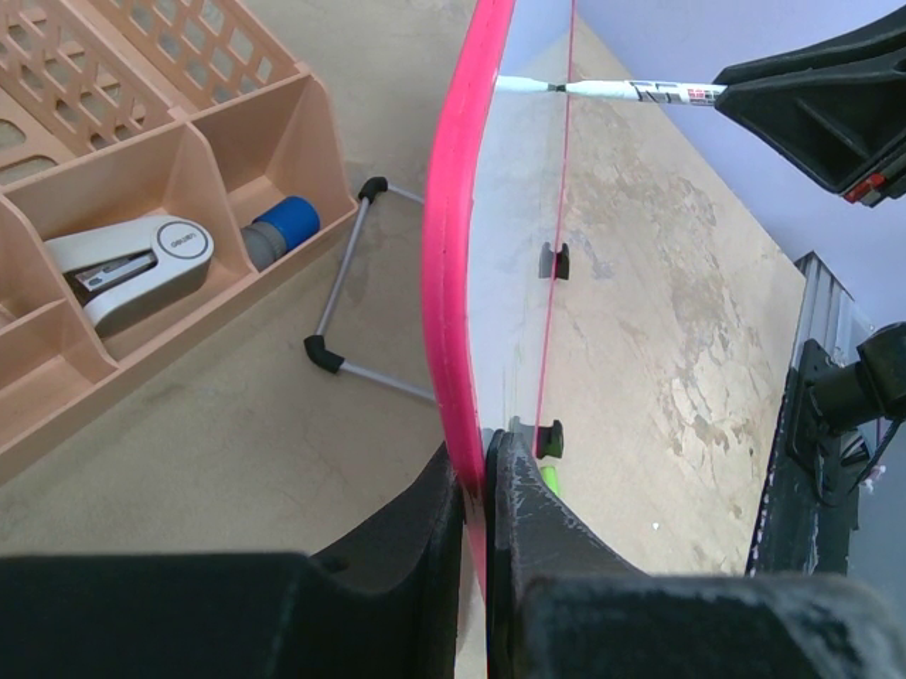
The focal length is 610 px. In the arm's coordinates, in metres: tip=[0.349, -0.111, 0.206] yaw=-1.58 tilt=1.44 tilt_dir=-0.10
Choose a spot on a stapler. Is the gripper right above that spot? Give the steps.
Stapler: at (130, 262)
Where the gripper would land: (273, 590)
Gap right in the image ≈ -0.101 m
Gap up in the image ≈ 0.115 m
Image right, in the arm's axes = (cos(yaw), sin(yaw)) = (cos(-1.58), sin(-1.58)) = (-0.009, -1.000)
Image up, in the arm's axes = (-sin(yaw), cos(yaw)) = (1.000, -0.009)
Move = gap right · image right + gap up · image up = -0.101 · (-0.009, -1.000) + 0.115 · (1.000, -0.009) = (0.116, 0.100) m
Target = tip + move = (0.349, -0.111) + (0.116, 0.100) = (0.465, -0.011) m
Distance to move = √(0.116² + 0.100²) = 0.153 m
Lined up (within 0.02 m)? 0.153 ≥ 0.02, so no
